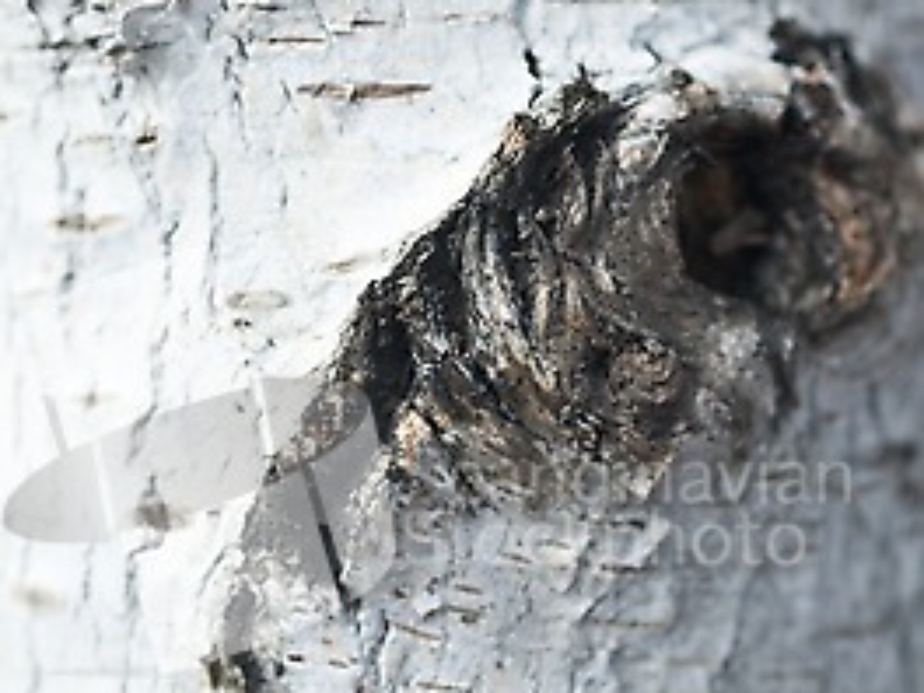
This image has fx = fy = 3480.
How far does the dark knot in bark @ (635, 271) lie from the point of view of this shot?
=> It's 41.2 centimeters away.
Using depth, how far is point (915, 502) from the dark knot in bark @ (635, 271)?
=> I'd say 5.5 centimeters.
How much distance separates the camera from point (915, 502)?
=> Looks like 44.2 centimeters.
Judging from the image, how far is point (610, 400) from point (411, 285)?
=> approx 2.8 centimeters
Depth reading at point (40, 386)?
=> The camera is 41.6 centimeters from point (40, 386).
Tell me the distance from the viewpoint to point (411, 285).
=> About 40.4 centimeters from the camera.
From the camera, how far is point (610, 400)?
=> It's roughly 41.0 centimeters from the lens.
